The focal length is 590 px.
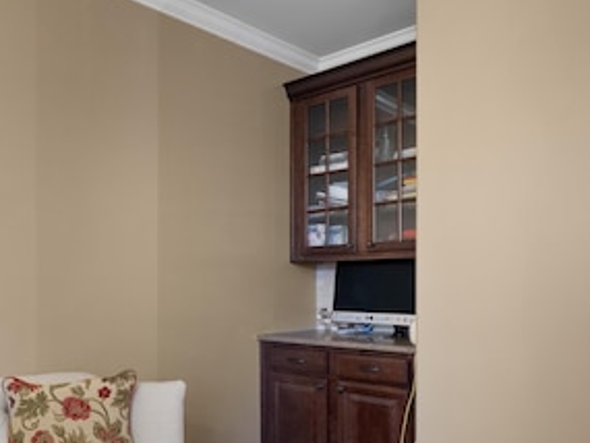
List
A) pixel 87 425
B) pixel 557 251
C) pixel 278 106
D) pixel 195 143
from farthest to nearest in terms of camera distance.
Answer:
pixel 278 106
pixel 195 143
pixel 557 251
pixel 87 425

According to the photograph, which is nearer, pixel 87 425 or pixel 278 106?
pixel 87 425

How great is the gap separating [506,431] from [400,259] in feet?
3.79

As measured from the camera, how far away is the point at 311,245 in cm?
372

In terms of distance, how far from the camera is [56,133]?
2515 millimetres

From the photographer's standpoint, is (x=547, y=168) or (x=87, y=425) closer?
(x=87, y=425)

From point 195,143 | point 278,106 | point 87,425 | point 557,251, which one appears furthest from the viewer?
point 278,106

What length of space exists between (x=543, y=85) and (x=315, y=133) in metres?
1.40

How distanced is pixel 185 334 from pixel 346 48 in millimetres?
2089

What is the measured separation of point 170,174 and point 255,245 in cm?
75

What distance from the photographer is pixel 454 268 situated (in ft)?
9.20

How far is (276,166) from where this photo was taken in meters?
3.75

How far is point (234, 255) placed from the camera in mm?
3405

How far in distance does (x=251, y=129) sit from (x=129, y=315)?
140 centimetres

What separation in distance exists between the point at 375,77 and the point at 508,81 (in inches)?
34.9

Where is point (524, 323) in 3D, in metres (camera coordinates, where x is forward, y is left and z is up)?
(2.61, -0.88, -0.43)

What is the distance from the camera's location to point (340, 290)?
3868 mm

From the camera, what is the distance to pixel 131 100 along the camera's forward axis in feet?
9.48

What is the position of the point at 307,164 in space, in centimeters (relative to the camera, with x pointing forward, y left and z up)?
(381, -4, 34)

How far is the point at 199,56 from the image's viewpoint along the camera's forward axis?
10.8 feet

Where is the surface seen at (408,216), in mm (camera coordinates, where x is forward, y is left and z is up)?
(3349, -556, 10)

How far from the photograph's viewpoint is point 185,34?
10.6ft

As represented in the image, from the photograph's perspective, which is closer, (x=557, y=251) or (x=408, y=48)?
(x=557, y=251)
